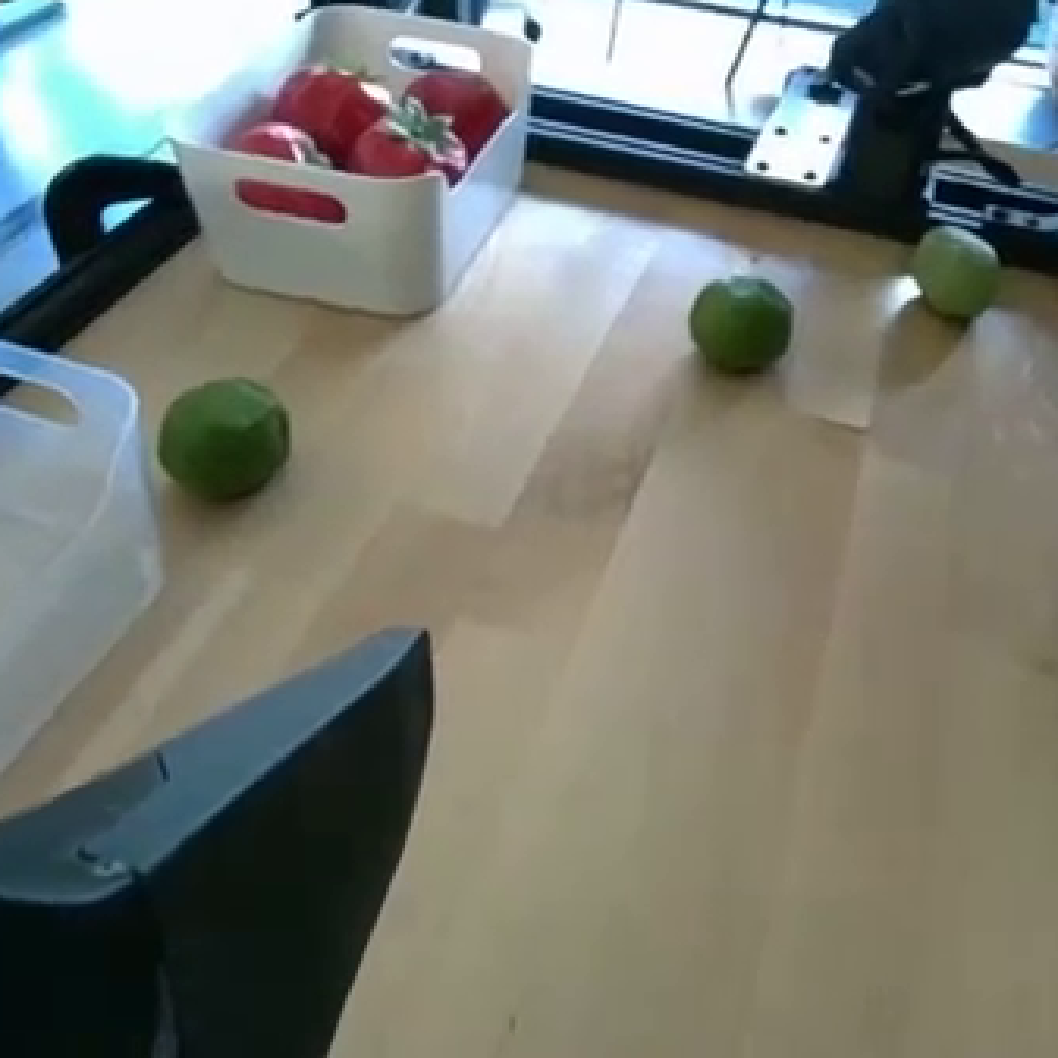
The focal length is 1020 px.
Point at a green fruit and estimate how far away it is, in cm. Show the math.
Position in the image: (227, 441)
Edge pixels: (179, 484), (270, 393)
Apparent size = √((270 − 179)² + (484 − 393)²) = 129 px
True size ≈ 5.2 cm
Depth = focal length × true size / apparent size = 1020 × 5.2 / 129 = 41.1 cm
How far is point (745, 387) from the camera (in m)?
0.513
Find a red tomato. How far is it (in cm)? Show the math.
Position in the image: (456, 95)
Edge pixels: (430, 73), (494, 133)
Apparent size = √((494 − 430)² + (133 − 73)²) = 88 px
True size ≈ 5.1 cm
Depth = focal length × true size / apparent size = 1020 × 5.1 / 88 = 59.1 cm
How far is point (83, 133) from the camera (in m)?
2.408
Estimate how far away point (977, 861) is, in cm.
34.4
